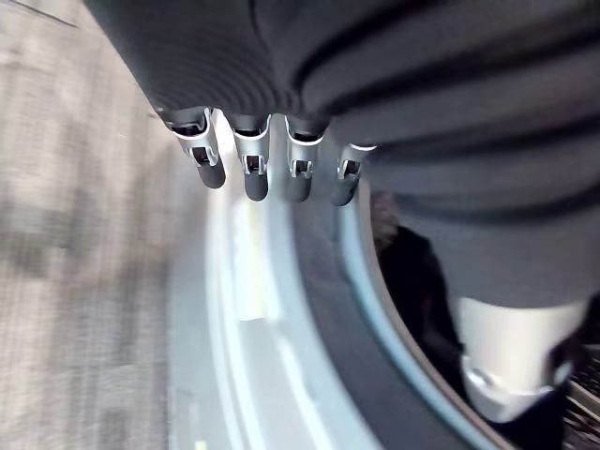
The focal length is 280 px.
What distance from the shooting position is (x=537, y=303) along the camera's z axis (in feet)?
0.245

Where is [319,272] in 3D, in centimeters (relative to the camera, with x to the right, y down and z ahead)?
(0.6, 2.1, 15.7)

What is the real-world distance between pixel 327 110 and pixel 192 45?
3.3cm

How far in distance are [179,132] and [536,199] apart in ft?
0.375

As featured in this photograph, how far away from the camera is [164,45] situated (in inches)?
2.42

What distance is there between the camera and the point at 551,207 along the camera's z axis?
0.061 m

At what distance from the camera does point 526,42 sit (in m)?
0.044

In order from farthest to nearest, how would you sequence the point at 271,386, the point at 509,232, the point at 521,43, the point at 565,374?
the point at 271,386 > the point at 565,374 > the point at 509,232 > the point at 521,43

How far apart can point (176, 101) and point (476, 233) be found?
0.087 metres

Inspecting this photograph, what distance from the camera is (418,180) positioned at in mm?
71

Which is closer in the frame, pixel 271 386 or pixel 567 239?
pixel 567 239

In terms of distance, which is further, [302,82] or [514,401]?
[514,401]

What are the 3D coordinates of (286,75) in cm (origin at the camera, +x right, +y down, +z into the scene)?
(-0.5, -3.8, 6.7)

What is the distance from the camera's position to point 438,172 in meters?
0.067

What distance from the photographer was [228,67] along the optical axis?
2.64 inches

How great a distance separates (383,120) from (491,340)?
8.4 cm

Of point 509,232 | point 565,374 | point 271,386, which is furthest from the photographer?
point 271,386

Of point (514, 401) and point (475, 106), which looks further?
point (514, 401)

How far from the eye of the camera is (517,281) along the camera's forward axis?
0.073m

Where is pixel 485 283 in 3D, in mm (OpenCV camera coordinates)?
(50, 14, 80)

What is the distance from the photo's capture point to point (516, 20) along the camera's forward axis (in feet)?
0.145

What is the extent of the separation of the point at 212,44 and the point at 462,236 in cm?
7.5

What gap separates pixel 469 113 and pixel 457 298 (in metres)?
0.064
